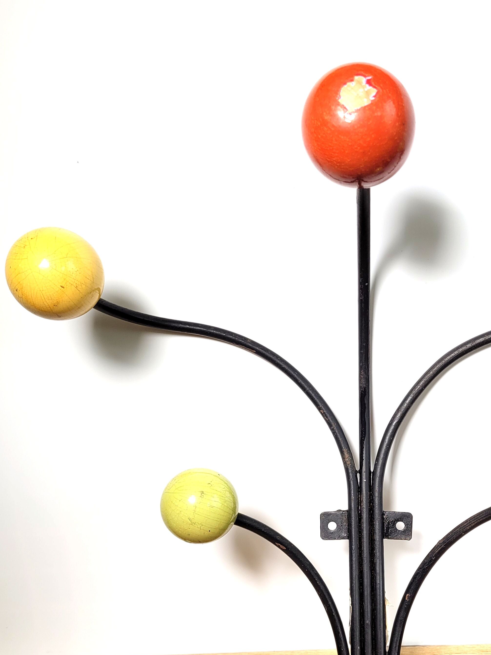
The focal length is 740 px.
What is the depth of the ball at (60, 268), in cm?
47.6
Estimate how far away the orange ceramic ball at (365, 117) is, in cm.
42.8
